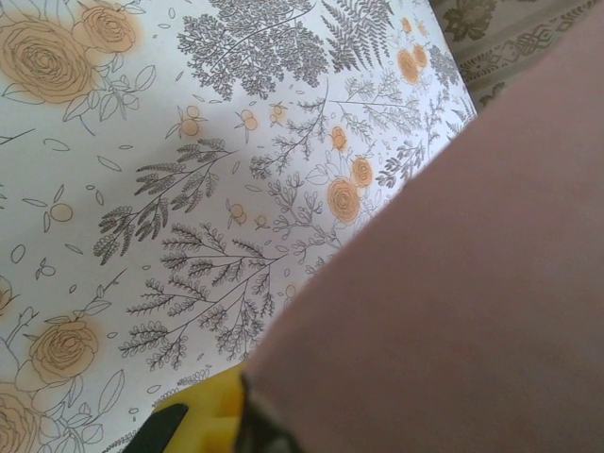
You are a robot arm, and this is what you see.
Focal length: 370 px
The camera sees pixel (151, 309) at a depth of 7.9 inches.
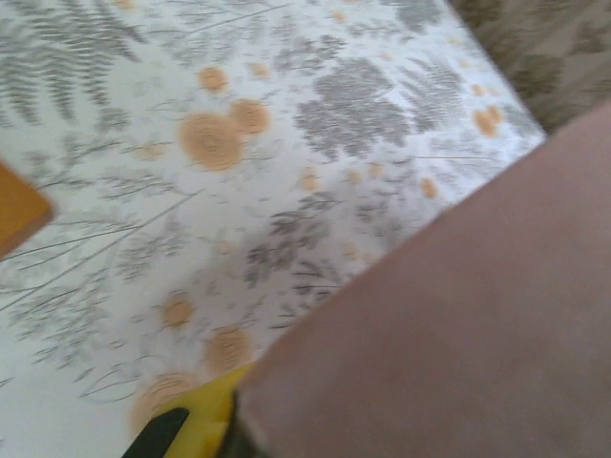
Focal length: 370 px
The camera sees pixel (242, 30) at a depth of 12.4 inches.
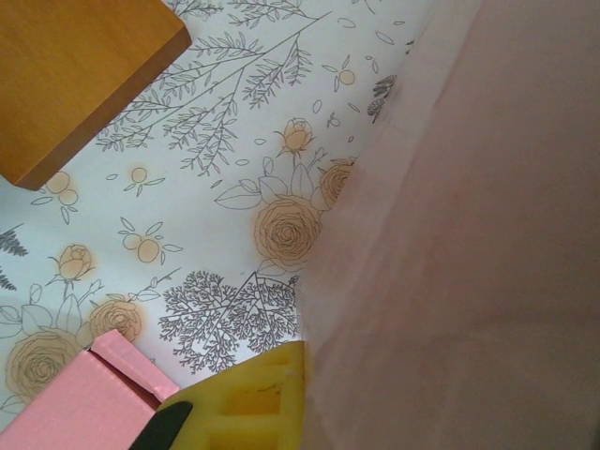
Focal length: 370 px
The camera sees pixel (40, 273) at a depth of 7.6 inches.
